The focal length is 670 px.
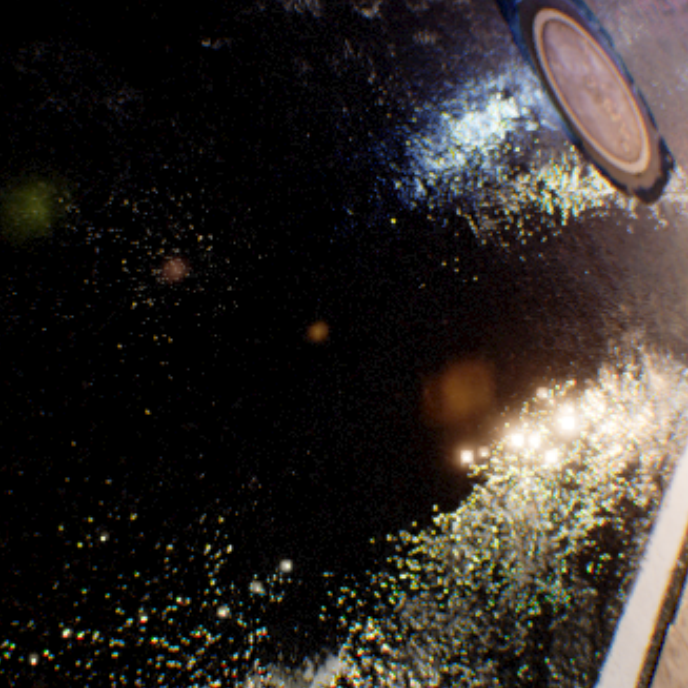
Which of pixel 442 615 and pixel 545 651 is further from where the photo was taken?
pixel 545 651

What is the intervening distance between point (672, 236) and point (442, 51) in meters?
1.79

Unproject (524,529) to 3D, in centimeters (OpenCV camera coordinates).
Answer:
(52, 54, 213)

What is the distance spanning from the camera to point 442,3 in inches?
119

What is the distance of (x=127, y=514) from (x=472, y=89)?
2372 millimetres

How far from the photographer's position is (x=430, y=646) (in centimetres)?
172

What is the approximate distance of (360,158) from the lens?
2.21 metres

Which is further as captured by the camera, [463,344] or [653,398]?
[653,398]

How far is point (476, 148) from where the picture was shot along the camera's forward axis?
2764mm

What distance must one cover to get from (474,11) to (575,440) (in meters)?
2.06

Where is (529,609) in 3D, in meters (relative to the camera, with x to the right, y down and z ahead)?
(0.50, 0.74, 2.02)

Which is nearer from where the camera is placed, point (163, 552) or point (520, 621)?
point (163, 552)

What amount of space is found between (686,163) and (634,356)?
2140mm

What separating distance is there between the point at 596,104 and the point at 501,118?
114 cm

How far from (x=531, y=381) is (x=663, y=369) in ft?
3.50

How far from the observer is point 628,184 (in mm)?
3725

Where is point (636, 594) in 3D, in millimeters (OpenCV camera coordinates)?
(941, 814, 2416)

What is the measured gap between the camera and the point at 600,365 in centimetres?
281

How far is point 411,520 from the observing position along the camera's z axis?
1822mm

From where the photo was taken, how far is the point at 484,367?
2281mm

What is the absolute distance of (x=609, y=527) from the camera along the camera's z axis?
245 cm

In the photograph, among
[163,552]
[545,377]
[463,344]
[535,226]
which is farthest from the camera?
[535,226]

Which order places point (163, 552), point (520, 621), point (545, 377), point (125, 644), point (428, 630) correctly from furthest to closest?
point (545, 377) → point (520, 621) → point (428, 630) → point (163, 552) → point (125, 644)
